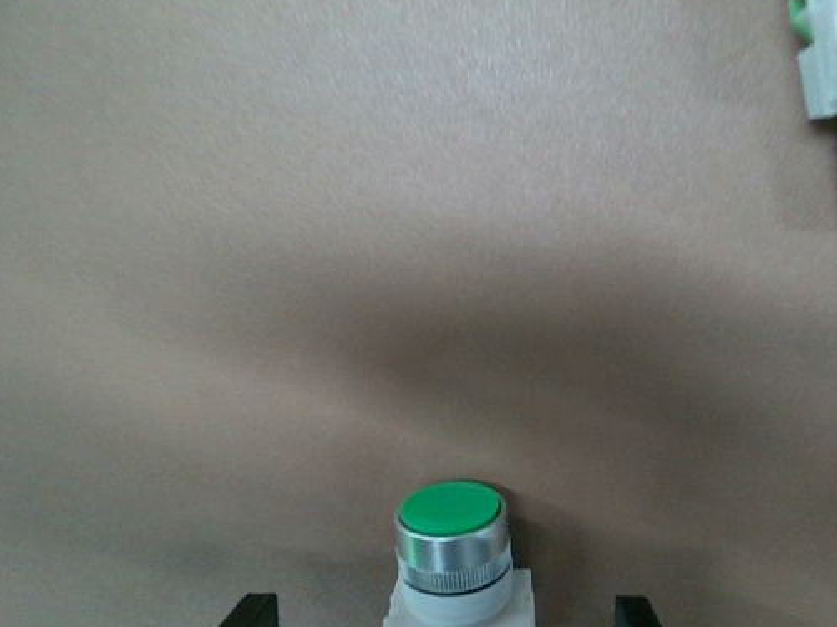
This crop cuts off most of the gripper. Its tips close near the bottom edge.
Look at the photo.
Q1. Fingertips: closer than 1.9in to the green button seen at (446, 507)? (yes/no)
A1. yes

